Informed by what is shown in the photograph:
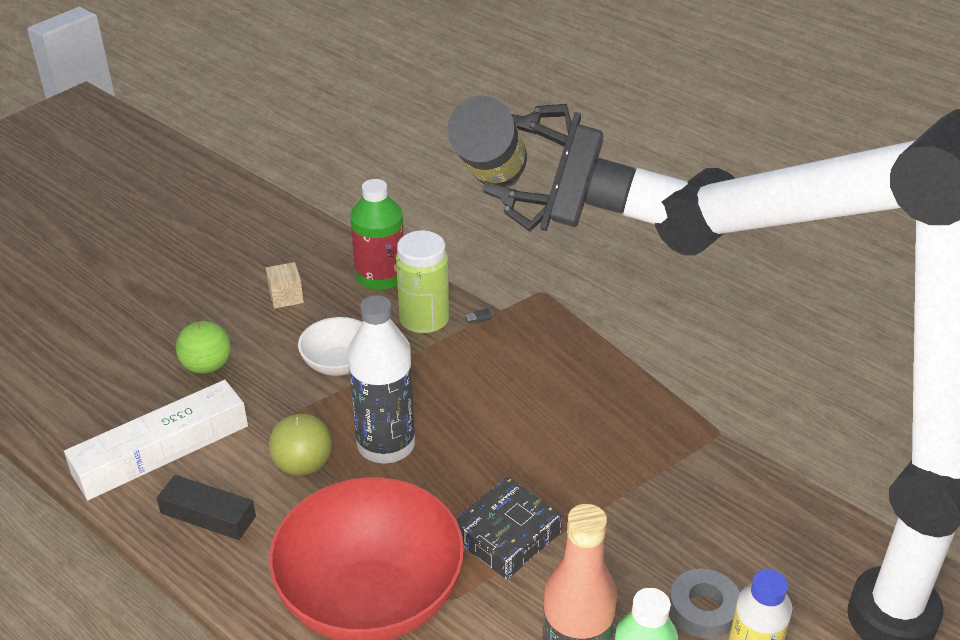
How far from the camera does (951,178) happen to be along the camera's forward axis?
32.58 inches

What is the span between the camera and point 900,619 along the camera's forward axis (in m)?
1.100

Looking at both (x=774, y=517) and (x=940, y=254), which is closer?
(x=940, y=254)

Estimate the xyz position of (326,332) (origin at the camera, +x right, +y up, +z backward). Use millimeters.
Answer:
(-182, -15, -1428)

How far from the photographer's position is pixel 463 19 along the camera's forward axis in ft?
13.082

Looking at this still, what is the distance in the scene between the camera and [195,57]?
3793 millimetres

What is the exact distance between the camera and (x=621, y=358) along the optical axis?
141.9 cm

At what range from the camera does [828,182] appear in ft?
3.113

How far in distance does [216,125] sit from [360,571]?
2528mm

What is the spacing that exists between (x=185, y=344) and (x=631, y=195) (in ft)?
1.794

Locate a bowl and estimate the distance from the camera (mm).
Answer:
[328, 345], 1428 mm

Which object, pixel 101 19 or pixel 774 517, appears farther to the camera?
pixel 101 19

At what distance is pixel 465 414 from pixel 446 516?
205 mm

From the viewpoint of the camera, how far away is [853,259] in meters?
3.002

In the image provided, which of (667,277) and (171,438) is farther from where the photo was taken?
(667,277)

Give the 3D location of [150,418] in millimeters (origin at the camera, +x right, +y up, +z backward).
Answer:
(-354, -106, -1291)

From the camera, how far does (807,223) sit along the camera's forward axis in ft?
10.229

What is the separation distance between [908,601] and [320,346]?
2.309 feet
